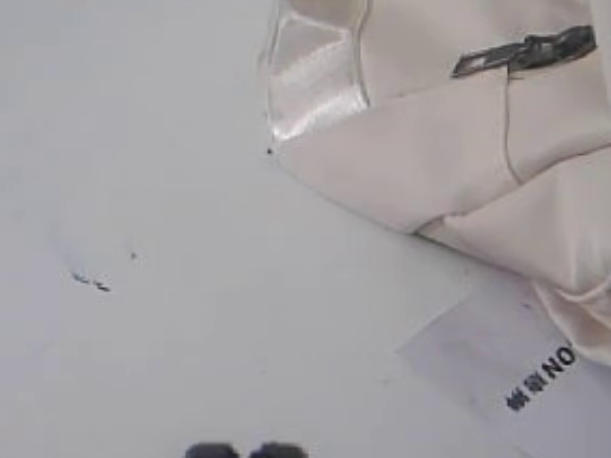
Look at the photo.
(1) Give me the range from the camera to point (402, 27). [cm]
Solution: 34.8 centimeters
(2) Give me the range from the camera to point (102, 273). [cm]
Solution: 32.4 centimeters
(3) Give me the range from the camera to point (361, 413). [cm]
Solution: 28.3 centimeters
(4) Give me the range from the camera to point (463, 310). [cm]
Solution: 31.1 centimeters
(5) Give me the range from the camera to point (335, 9). [cm]
Solution: 36.9 centimeters
(6) Give me the range from the camera to point (134, 230). [cm]
Solution: 33.9 centimeters
(7) Depth to point (454, 290), please. [cm]
Solution: 31.7 centimeters
